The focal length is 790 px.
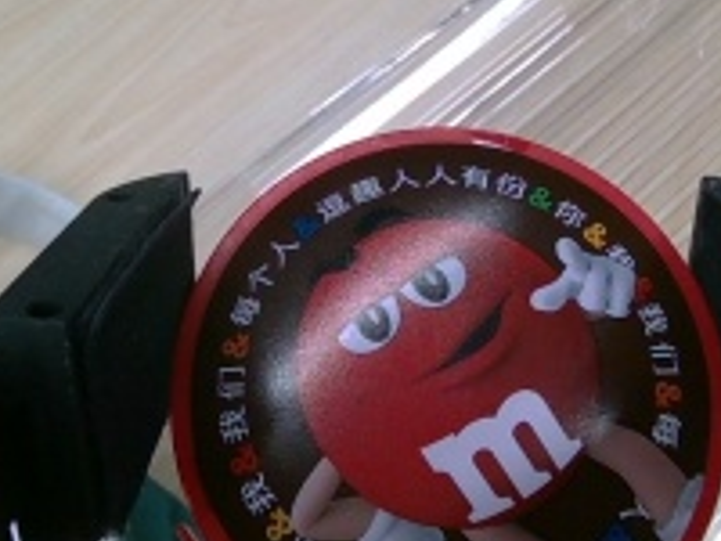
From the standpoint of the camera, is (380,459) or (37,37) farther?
(37,37)

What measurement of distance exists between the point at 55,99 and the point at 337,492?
27.6cm

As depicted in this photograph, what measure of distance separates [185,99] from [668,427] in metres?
0.265

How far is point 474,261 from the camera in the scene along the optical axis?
0.079m

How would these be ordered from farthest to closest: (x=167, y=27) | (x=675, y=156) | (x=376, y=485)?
(x=167, y=27)
(x=675, y=156)
(x=376, y=485)

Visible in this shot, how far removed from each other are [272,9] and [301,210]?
25.4 cm

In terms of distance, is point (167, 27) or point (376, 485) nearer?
point (376, 485)

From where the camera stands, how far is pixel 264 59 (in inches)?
12.18

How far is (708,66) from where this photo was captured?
0.301 meters

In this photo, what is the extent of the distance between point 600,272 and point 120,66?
10.78 inches

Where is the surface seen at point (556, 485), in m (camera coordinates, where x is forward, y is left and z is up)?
(0.073, -0.018, -0.020)

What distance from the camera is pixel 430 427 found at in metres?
0.075

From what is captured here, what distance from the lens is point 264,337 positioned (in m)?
0.079

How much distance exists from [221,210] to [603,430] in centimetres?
23.5

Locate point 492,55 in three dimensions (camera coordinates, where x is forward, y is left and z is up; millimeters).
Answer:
(306, -53, 85)

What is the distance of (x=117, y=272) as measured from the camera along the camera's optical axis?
0.080 metres

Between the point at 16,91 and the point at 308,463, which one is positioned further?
the point at 16,91

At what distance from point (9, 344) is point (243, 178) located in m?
0.231

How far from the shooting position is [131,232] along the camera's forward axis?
0.280 feet

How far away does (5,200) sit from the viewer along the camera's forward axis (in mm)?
265

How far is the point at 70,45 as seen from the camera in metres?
0.315

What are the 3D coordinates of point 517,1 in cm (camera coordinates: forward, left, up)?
(31.2, -6.4, 11.0)

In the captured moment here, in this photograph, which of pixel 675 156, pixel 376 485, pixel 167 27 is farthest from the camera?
pixel 167 27
